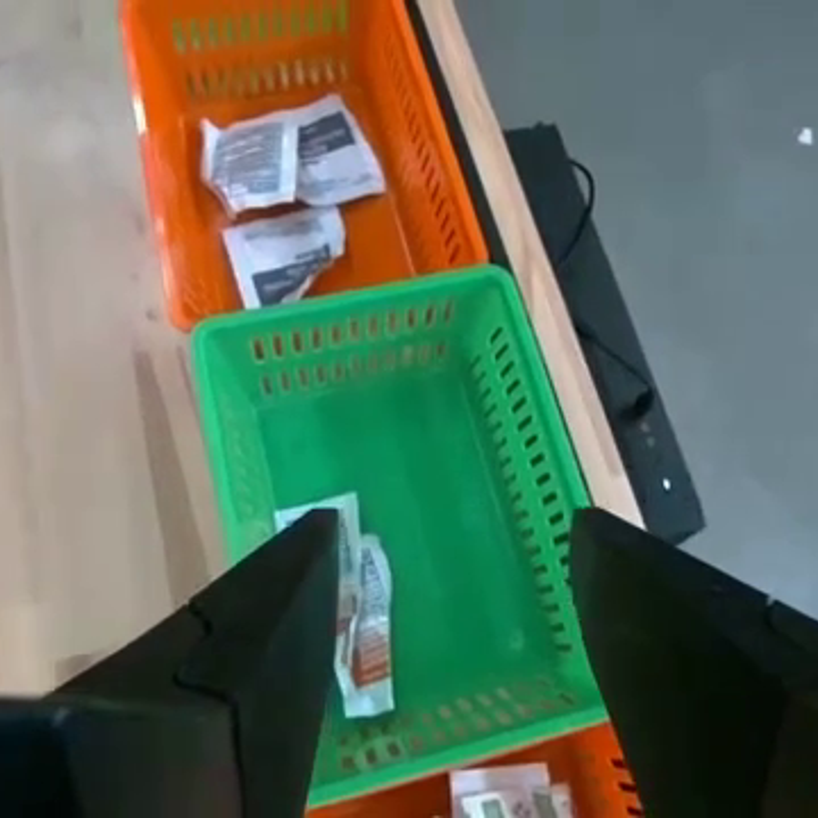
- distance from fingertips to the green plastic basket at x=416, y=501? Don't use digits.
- eighteen centimetres
